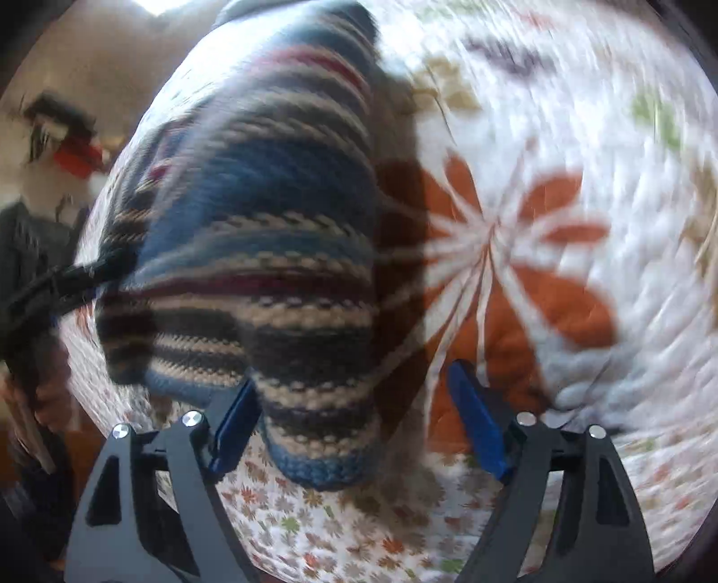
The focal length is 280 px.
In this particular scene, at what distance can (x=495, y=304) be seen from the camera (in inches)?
4.52

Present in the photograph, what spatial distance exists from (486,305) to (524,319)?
20 millimetres

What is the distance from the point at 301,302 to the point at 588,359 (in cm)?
12.6

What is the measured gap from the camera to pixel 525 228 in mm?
115

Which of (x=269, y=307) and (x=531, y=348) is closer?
(x=269, y=307)

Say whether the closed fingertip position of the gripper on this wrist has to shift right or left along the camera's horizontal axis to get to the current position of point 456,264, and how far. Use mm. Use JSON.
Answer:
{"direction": "right", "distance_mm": 44}

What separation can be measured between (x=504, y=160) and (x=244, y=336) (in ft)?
0.50

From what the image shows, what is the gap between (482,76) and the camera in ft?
0.44

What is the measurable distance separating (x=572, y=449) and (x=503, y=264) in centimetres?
8.7

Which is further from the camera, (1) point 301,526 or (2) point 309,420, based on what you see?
(1) point 301,526

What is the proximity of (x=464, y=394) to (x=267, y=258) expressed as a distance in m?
0.09

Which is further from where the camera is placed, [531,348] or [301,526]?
[301,526]

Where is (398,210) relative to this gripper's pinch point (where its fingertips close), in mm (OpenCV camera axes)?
(19, -81, 10)

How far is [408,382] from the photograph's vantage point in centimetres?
12.6

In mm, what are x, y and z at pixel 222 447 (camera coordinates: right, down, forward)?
(-42, 46, 66)

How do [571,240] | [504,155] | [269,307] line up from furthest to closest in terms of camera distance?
[504,155], [571,240], [269,307]

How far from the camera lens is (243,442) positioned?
80 mm

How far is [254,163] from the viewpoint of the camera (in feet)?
0.26

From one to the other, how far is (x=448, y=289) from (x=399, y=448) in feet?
0.27

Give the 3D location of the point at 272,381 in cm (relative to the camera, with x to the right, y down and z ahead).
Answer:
(-2.9, 2.8, 8.4)

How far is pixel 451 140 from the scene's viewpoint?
0.442 ft

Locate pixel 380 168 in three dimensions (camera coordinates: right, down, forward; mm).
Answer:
(11, -72, 146)

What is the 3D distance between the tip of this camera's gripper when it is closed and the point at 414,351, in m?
0.03

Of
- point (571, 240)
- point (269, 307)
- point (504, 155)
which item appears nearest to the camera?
point (269, 307)

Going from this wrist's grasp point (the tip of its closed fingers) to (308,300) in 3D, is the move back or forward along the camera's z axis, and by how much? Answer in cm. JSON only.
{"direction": "back", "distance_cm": 4.8}

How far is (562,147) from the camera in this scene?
4.45 inches

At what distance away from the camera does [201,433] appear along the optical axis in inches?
2.57
